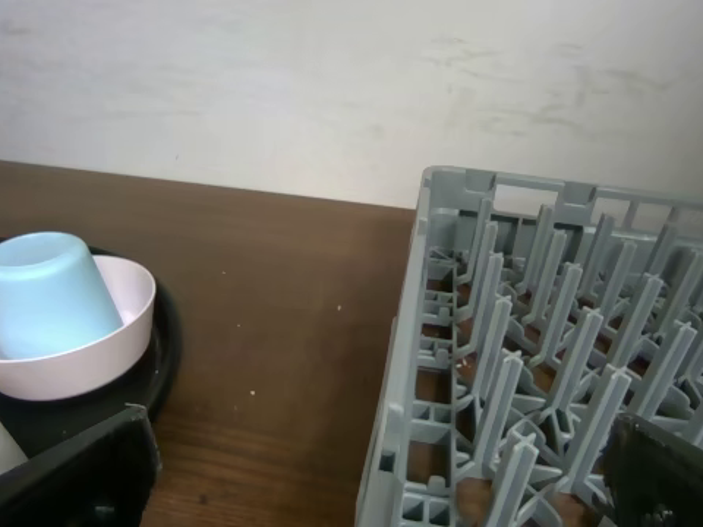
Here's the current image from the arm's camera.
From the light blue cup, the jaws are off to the right as seen in the photo.
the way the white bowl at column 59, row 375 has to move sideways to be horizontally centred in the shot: right.
